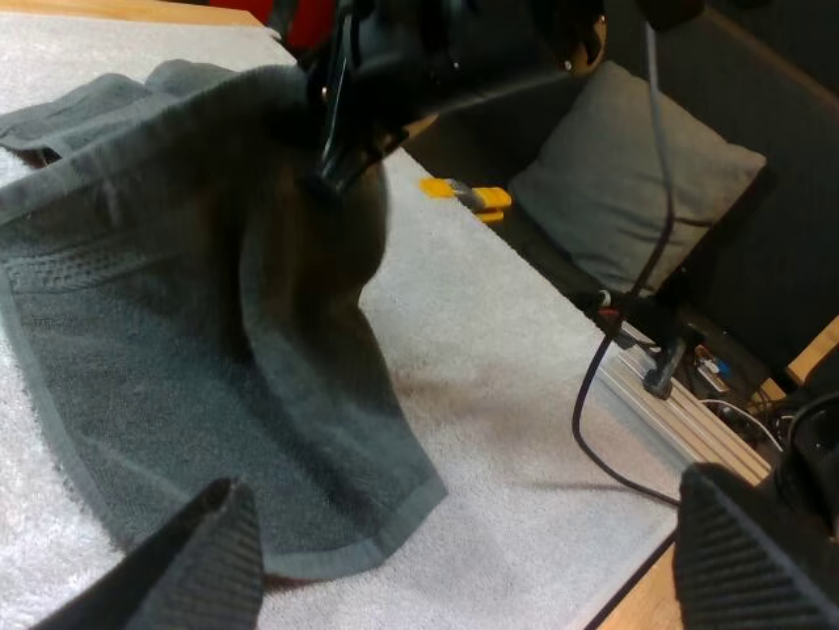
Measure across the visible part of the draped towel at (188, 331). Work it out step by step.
True span ≈ 18.5 cm
Endpoints: (20, 363), (358, 299)
Apparent span = sqrt((358 - 20)^2 + (363 - 299)^2) = 344 px
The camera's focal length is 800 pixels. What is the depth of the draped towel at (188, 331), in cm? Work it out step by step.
Distance from the camera = focal length * true span / apparent span = 800 * 18.5 / 344 = 43.0 cm
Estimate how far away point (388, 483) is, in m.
0.421
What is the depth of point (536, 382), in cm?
57.3
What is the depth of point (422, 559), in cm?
39.8
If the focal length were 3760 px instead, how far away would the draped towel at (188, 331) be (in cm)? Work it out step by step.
Distance from the camera = focal length * true span / apparent span = 3760 * 18.5 / 344 = 202.2 cm
